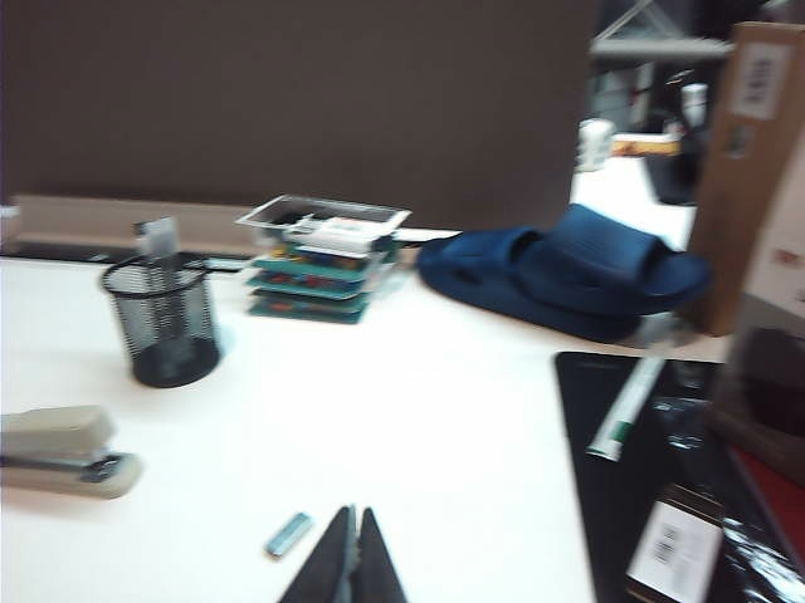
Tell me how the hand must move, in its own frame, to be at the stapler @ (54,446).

24.3 cm left; 21.4 cm down; 22.0 cm forward.

